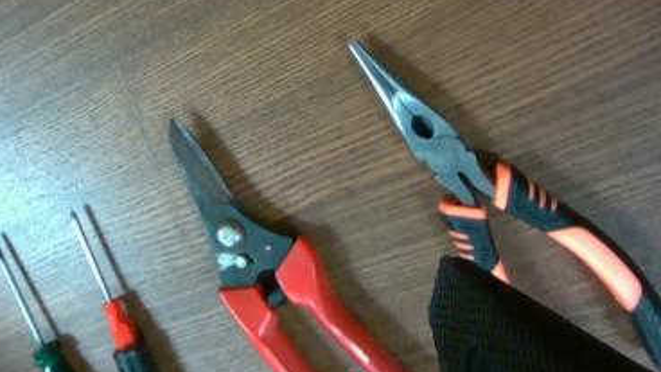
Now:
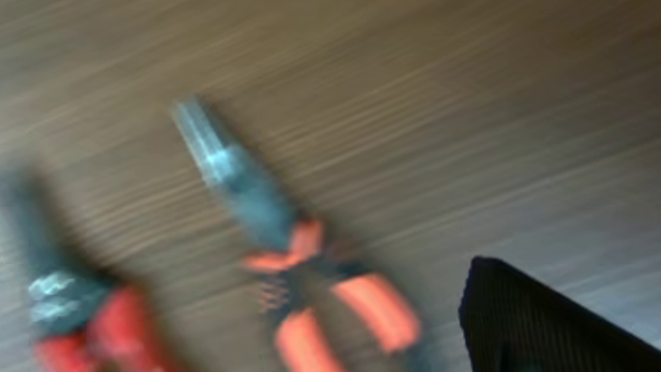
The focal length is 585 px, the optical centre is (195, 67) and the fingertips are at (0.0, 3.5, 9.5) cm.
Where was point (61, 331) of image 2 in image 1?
[242, 282]
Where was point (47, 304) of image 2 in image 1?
[226, 255]
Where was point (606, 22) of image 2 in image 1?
out of view
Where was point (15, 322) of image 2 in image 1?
[198, 272]
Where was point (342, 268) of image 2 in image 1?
[542, 220]
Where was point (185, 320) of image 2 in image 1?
[369, 273]
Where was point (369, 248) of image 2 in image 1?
[568, 200]
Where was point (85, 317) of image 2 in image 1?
[264, 268]
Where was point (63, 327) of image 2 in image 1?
[243, 278]
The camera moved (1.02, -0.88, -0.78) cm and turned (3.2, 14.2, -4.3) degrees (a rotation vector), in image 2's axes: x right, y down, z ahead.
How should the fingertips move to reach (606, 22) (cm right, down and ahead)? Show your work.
Same point in image 1: out of view, so can't triangulate
Depth by eye ≈ 26.0 cm
Right of the camera ≈ 18.5 cm
Down from the camera ≈ -2.0 cm
From the fingertips = (right, down, depth) - fingertips = (18.5, -2.0, 26.0) - (0.0, 3.5, 9.5) = (18.5, -5.5, 16.5) cm
Between the fingers? no
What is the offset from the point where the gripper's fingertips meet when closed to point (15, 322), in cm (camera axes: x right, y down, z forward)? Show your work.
Same point in image 1: (198, 272)
Lens distortion: small, but the parallax is too slight for a reliable depth
Depth by eye ≈ 27.9 cm
Right of the camera = (x - centre x) · depth / focal length = (15 - 195) · 27.9 / 585 = -8.6 cm
Down from the camera = (y - centre y) · depth / focal length = (322 - 67) · 27.9 / 585 = 12.2 cm
From the fingertips = (right, down, depth) - fingertips = (-8.6, 12.2, 27.9) - (0.0, 3.5, 9.5) = (-8.6, 8.7, 18.4) cm
Between the fingers? no
